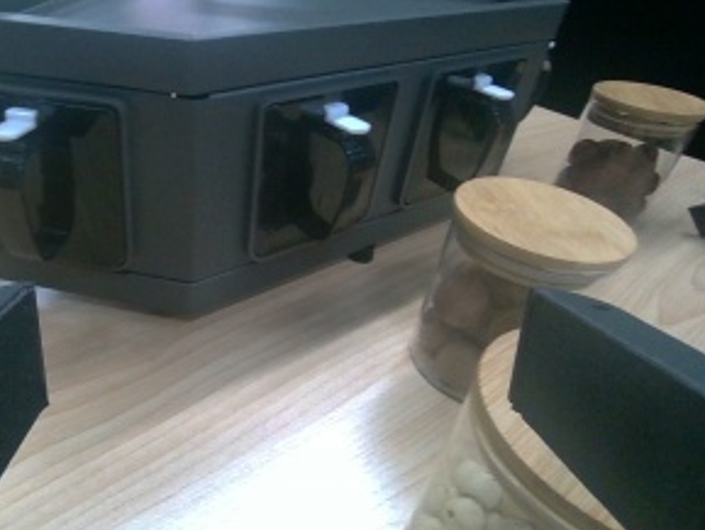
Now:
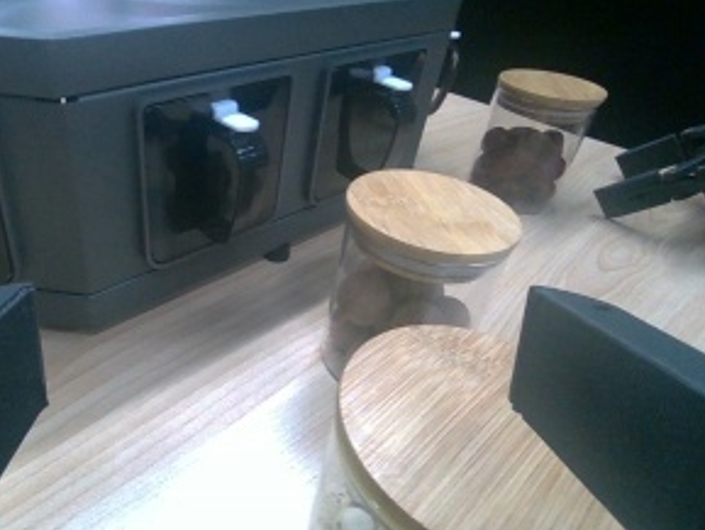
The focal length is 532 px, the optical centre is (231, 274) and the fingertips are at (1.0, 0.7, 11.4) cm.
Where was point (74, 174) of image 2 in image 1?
[196, 167]
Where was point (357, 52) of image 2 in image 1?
[461, 60]
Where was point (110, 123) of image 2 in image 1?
[234, 120]
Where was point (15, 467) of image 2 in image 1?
[124, 441]
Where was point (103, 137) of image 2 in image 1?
[226, 134]
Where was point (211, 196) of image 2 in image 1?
[311, 195]
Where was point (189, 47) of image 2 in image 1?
[309, 51]
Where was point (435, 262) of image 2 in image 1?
[548, 268]
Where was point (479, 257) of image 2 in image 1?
[594, 266]
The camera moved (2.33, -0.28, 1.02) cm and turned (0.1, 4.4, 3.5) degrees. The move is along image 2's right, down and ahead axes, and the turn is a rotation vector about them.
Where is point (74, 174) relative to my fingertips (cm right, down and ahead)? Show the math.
Match in image 1: (196, 167)
Lens distortion: small
Corrected for the turn = (196, 167) rotated by (-0.1, -4.4, -3.5) degrees = (148, 171)
Disparity in x = 148 − 74 = 74 px
Pixels from centre = 148 − 231 = -83 px
Depth = (focal length × move right − pixels from centre × move ahead) / disparity = (532 × 2.33 − (-83) × 1.02) / 74 = (1239.56 − (-84.66)) / 74 = 1324.22 / 74 = 17.9 cm
Right of the camera = (x − centre x) × depth / focal length = (74 − 231) × 17.9 / 532 = -5.3 cm
Down from the camera = (y − centre y) × depth / focal length = (174 − 274) × 17.9 / 532 = -3.4 cm
Offset = (right, down, depth) − fingertips = (-5.3, -3.4, 17.9) − (1.0, 0.7, 11.4) = (-6.3, -4.1, 6.5) cm
If I closed now, would that point be between the fingertips? no
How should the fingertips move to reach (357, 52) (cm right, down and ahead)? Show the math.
Match in image 1: (461, 60)
Lens distortion: small
Corrected for the turn = (461, 60) rotated by (-0.1, -4.4, -3.5) degrees = (401, 55)
Disparity in x = 401 − 357 = 44 px
Pixels from centre = 401 − 231 = 170 px
Depth = (focal length × move right − pixels from centre × move ahead) / disparity = (532 × 2.33 − 170 × 1.02) / 44 = (1239.56 − 173.4) / 44 = 1066.16 / 44 = 24.2 cm
Right of the camera = (x − centre x) × depth / focal length = (357 − 231) × 24.2 / 532 = 5.7 cm
Down from the camera = (y − centre y) × depth / focal length = (52 − 274) × 24.2 / 532 = -10.1 cm
Offset = (right, down, depth) − fingertips = (5.7, -10.1, 24.2) − (1.0, 0.7, 11.4) = (4.7, -10.8, 12.8) cm
If I closed now, would that point be between the fingertips? no
